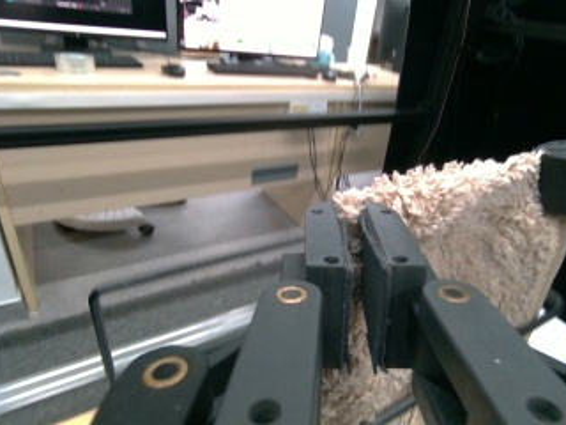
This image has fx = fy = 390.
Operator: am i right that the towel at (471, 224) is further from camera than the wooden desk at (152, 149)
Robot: No.
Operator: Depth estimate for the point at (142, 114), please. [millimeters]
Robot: 1179 millimeters.
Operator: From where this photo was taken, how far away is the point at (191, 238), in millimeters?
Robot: 1779 millimeters.
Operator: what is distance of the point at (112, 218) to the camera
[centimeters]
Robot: 166.3 centimeters.
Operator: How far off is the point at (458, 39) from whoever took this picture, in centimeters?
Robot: 122.2 centimeters.
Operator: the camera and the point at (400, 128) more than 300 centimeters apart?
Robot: No.
